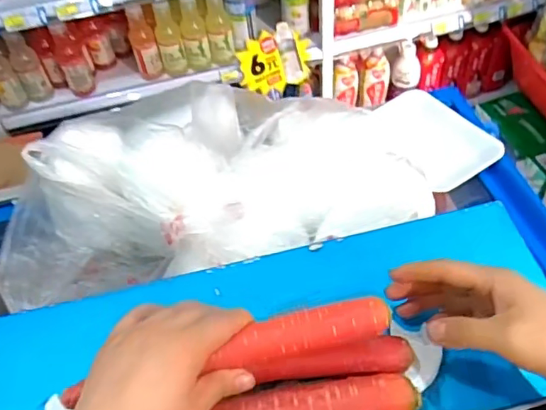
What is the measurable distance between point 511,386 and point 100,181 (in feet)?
1.492

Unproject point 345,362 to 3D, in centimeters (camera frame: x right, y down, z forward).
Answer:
(5.3, 11.5, 39.0)

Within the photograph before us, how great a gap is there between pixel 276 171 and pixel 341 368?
0.295 meters

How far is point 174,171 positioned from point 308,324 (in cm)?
29.5

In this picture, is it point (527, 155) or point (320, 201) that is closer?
point (320, 201)

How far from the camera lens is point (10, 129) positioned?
1.397 m

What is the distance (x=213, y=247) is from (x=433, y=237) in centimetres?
22.8

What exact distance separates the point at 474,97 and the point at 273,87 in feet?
2.425

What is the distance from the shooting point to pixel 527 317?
0.331 m

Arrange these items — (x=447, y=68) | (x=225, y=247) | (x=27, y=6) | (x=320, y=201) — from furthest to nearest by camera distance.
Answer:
(x=447, y=68) → (x=27, y=6) → (x=320, y=201) → (x=225, y=247)

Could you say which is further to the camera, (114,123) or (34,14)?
(34,14)

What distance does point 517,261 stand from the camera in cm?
46.0

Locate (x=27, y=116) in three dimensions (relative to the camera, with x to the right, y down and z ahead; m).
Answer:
(-0.644, -0.232, 1.401)

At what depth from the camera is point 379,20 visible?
4.741 feet

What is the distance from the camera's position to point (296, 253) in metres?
0.481

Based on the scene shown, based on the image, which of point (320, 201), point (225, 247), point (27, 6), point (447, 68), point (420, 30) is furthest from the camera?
point (447, 68)

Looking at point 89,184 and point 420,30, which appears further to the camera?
point 420,30

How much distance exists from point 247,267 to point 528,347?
9.28 inches

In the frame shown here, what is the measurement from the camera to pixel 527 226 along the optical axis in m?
0.678

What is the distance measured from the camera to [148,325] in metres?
0.352

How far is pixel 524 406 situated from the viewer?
381 mm

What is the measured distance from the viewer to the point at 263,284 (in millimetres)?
470

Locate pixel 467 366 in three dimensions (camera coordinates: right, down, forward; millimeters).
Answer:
(151, 125, 415)
